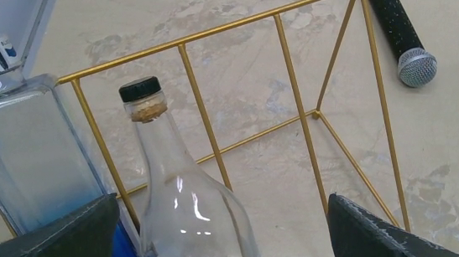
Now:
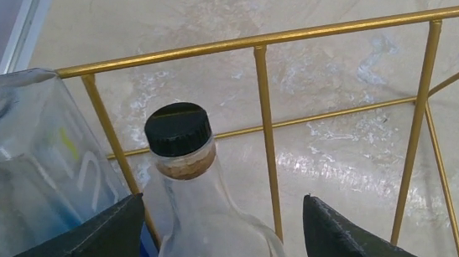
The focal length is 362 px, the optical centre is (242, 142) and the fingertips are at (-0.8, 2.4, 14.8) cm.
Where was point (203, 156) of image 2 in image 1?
[159, 101]
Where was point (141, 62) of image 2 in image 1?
[108, 66]
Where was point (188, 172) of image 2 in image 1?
[150, 113]
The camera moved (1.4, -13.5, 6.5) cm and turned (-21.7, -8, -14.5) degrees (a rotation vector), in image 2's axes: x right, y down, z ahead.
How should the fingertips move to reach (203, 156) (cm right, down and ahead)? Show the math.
In image 1: (159, 101)
Lens distortion: small
With the camera's turn undone = (159, 101) rotated by (21.7, 8, 14.5) degrees = (236, -64)
Shift in y = -64 - 156 = -220 px
Pixels from centre = -64 - 142 = -206 px
Depth = (focal length * move down - pixels from centre * move ahead) / shift = (362 * (-13.5) - (-206) * 6.5) / (-220) = (-4887 - (-1339)) / (-220) = -3548 / (-220) = 16.1 cm
Right of the camera = (x - centre x) * depth / focal length = (203 - 242) * 16.1 / 362 = -1.7 cm
Down from the camera = (y - centre y) * depth / focal length = (156 - 142) * 16.1 / 362 = 0.6 cm
From the fingertips = (right, down, depth) - fingertips = (-1.7, 0.6, 16.1) - (-0.8, 2.4, 14.8) = (-0.9, -1.8, 1.3) cm
Would closing now pinch that exact spot? no
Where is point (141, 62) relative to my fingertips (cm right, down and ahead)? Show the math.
In image 1: (108, 66)
Lens distortion: small
With the camera's turn undone = (108, 66) rotated by (21.7, 8, 14.5) degrees = (189, -122)
Shift in y = -122 - 62 = -184 px
Pixels from centre = -122 - 142 = -264 px
Depth = (focal length * move down - pixels from centre * move ahead) / shift = (362 * (-13.5) - (-264) * 6.5) / (-184) = (-4887 - (-1716)) / (-184) = -3171 / (-184) = 17.2 cm
Right of the camera = (x - centre x) * depth / focal length = (141 - 242) * 17.2 / 362 = -4.8 cm
Down from the camera = (y - centre y) * depth / focal length = (62 - 142) * 17.2 / 362 = -3.8 cm
From the fingertips = (right, down, depth) - fingertips = (-4.8, -3.8, 17.2) - (-0.8, 2.4, 14.8) = (-4.0, -6.2, 2.4) cm
Would closing now pinch that exact spot? no
